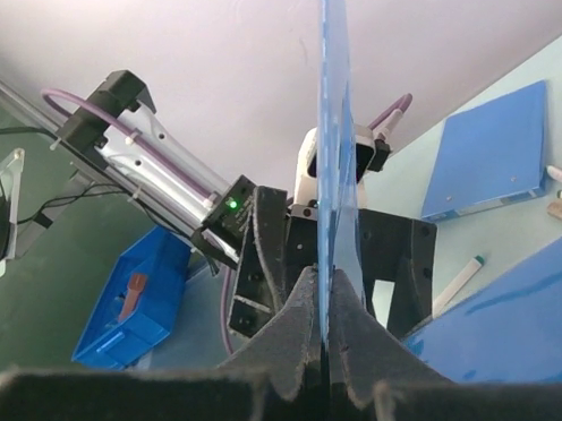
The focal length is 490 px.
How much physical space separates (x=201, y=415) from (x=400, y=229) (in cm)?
33.7

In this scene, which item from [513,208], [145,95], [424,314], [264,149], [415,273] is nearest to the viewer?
[424,314]

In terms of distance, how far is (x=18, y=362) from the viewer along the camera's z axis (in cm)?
159.7

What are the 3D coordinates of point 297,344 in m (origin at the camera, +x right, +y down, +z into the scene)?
(0.003, 0.024, 0.086)

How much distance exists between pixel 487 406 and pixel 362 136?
32.6 centimetres

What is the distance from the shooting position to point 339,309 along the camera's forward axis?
4.07 inches

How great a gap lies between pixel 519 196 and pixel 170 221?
0.644 metres

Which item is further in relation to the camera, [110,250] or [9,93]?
[110,250]

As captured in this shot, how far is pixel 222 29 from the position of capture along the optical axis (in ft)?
2.584

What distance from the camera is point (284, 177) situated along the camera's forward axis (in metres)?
0.951

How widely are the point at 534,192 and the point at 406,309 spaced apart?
0.323 m

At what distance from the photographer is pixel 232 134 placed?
35.26 inches

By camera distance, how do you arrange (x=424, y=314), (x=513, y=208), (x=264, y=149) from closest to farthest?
(x=424, y=314)
(x=513, y=208)
(x=264, y=149)

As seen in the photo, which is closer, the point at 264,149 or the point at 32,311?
the point at 264,149

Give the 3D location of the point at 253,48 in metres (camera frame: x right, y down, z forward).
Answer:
(-0.042, -0.263, 0.805)

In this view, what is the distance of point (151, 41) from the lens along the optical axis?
797 mm

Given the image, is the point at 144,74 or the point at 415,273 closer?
the point at 415,273

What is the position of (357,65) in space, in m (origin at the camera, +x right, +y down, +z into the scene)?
(0.131, -0.246, 0.821)

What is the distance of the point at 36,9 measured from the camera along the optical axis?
30.32 inches

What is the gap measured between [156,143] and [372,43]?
0.462 m

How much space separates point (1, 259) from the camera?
72.6cm

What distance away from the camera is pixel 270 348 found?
8.4 cm

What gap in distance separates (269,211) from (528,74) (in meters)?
0.578
